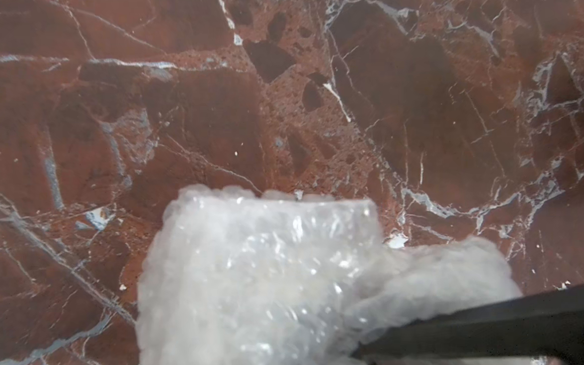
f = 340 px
Check which of the spot at pixel (x=403, y=4) and the spot at pixel (x=562, y=145) is farther from the camera.
Answer:
the spot at pixel (x=562, y=145)
Distance from camera to the spot at pixel (x=545, y=191): does it exceed 0.23 meters?
Answer:
yes
So is the spot at pixel (x=78, y=79) further from the camera than 0.068 meters, would you say?
Answer:
yes
Give me the range from the camera to the spot at pixel (x=27, y=247). Use m.
Answer:
0.126 meters
Need depth of the spot at pixel (x=378, y=110) from the camera. Use m.
Answer:
0.240 meters
How far is the spot at pixel (x=562, y=145) to the spot at pixel (x=403, y=4), in m?
Answer:
0.171 meters
The spot at pixel (x=140, y=242) is how far from the camera, in m?
Answer:
0.150 meters
